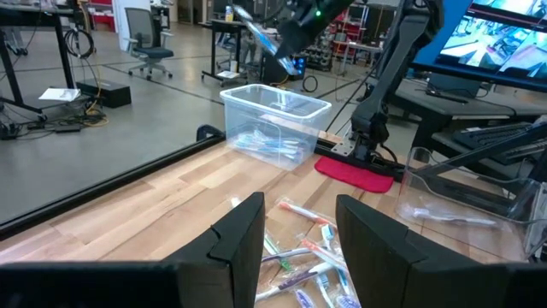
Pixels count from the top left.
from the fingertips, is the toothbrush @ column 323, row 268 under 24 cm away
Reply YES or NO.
NO

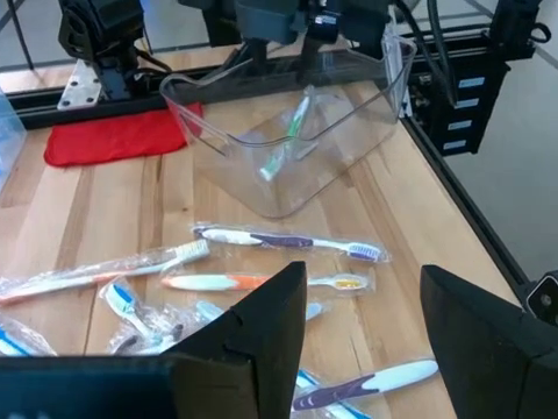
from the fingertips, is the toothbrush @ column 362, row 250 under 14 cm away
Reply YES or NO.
NO

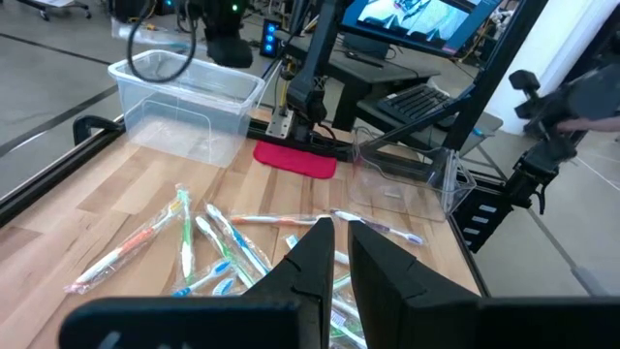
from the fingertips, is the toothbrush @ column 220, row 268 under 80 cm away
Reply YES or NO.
YES

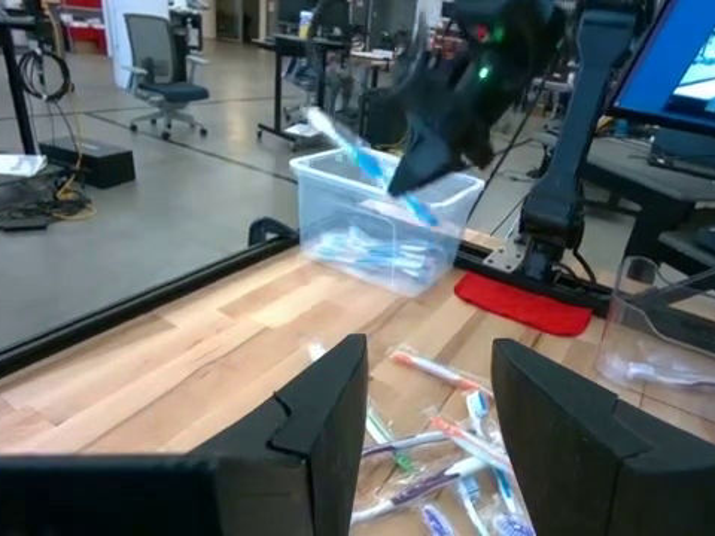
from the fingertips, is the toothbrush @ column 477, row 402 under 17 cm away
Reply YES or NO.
NO

